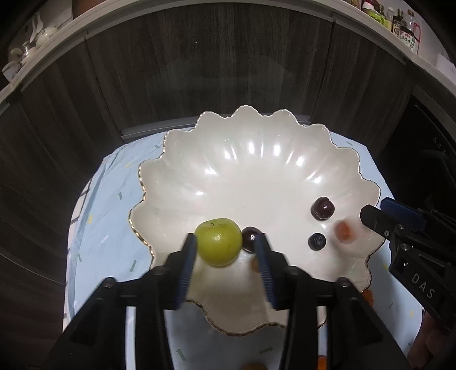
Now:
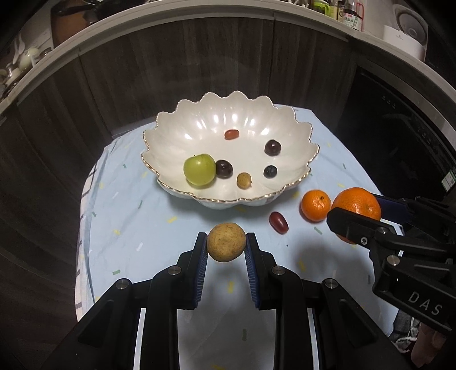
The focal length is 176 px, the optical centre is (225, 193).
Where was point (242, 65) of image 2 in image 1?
[288, 71]
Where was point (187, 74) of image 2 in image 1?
[218, 73]
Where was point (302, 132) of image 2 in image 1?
[366, 194]
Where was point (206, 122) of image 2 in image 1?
[237, 151]
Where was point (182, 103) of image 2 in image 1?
[205, 117]
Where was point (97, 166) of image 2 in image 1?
[91, 185]
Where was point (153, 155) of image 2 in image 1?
[151, 205]
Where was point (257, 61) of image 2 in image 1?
[307, 69]
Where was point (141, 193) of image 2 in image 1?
[136, 248]
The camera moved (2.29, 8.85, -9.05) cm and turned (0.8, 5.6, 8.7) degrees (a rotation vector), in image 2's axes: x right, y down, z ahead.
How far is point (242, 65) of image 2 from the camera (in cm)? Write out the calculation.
In image 1: (288, 71)
Lens distortion: too large to triangulate
Depth by eye: about 44.1 cm
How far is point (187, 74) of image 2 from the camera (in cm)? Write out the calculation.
In image 1: (218, 73)
Lens distortion: too large to triangulate
Depth by eye: about 42.9 cm
